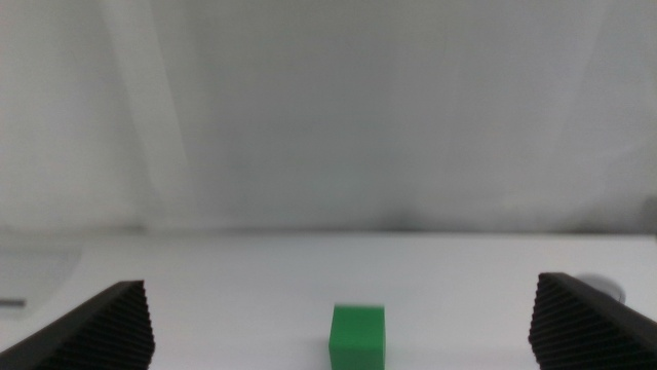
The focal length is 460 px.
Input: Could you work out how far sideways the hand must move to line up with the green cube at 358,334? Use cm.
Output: From here, 2.3 cm to the right.
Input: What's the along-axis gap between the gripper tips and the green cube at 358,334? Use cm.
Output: 25.6 cm from the fingertips.
